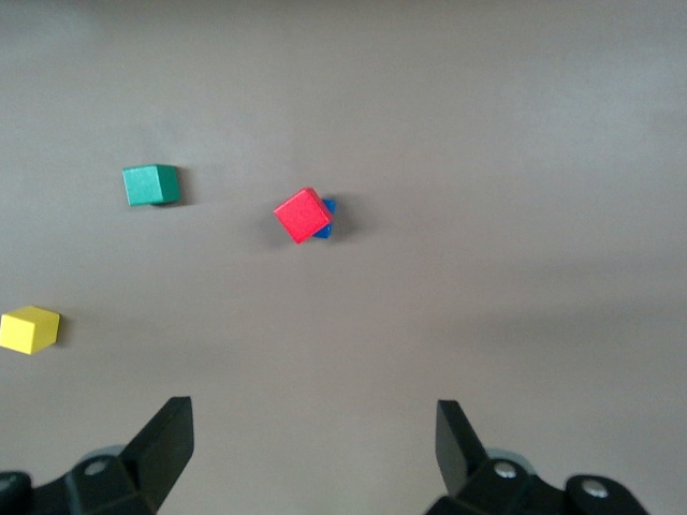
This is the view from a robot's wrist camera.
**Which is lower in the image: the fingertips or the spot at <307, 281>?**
the fingertips

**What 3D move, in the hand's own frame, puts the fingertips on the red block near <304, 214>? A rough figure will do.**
3 cm to the left, 7 cm up, 33 cm forward

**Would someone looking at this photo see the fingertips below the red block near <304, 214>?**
yes

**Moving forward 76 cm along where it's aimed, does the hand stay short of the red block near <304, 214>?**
no

